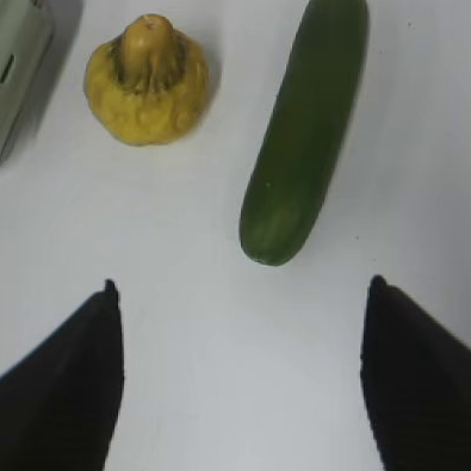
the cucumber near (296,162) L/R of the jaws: right
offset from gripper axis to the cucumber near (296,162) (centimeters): right: 3.4 / down: 3.8
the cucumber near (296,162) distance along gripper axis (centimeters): 19.9
